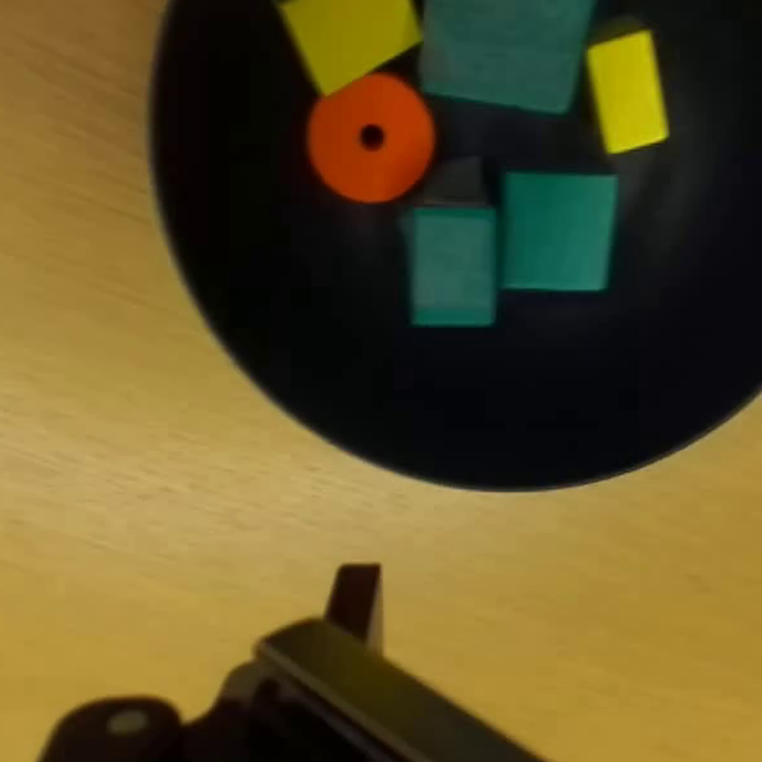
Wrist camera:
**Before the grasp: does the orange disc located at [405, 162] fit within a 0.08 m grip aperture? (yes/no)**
Yes

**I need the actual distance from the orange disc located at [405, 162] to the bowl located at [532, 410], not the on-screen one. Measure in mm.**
~83 mm

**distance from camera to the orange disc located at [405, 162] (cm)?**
~27.0 cm

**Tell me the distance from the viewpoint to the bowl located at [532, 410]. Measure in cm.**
~29.2 cm

